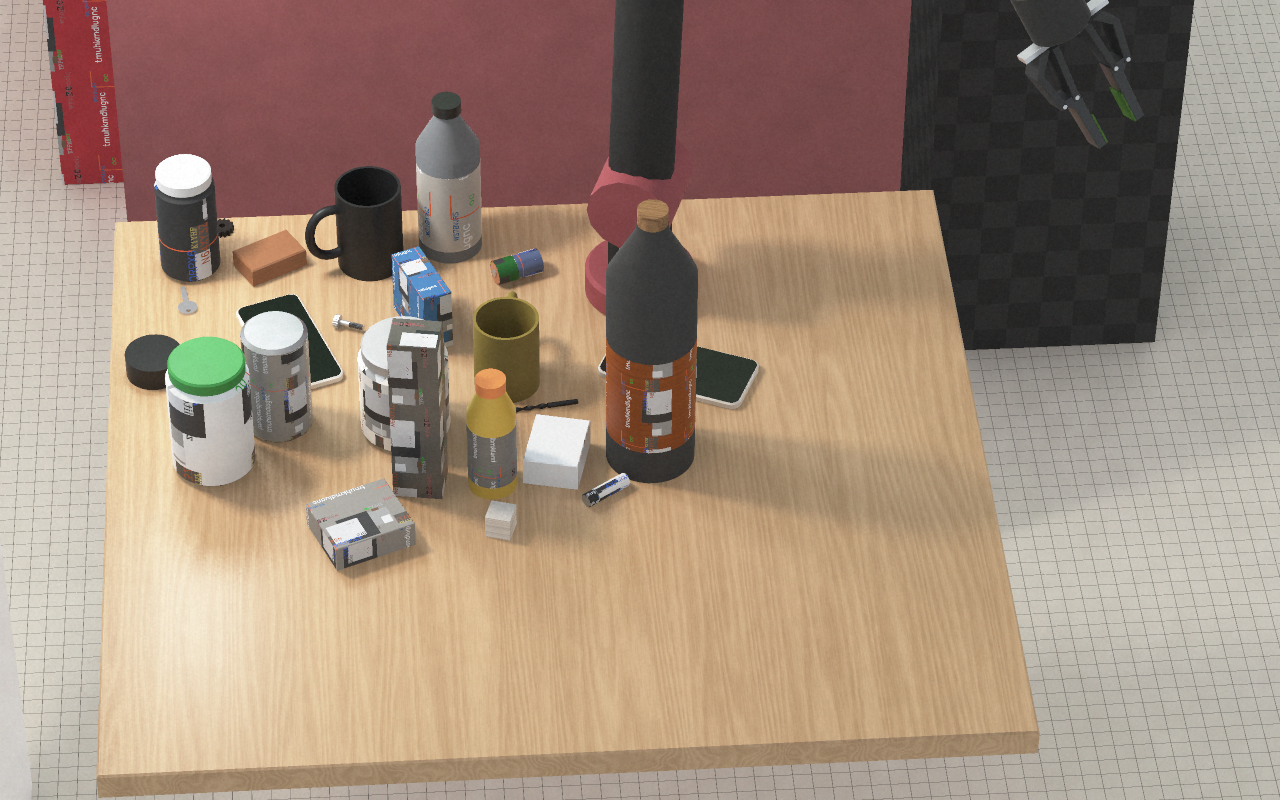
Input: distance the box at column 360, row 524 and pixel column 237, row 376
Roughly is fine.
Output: 0.2 m
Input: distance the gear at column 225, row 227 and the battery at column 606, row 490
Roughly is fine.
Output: 0.6 m
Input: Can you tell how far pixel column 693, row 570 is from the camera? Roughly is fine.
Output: 4.1 m
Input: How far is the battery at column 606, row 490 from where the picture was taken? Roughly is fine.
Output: 4.1 m
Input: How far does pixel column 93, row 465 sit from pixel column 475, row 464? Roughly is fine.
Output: 1.4 m
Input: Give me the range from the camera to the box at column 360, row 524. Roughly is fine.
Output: 4.1 m
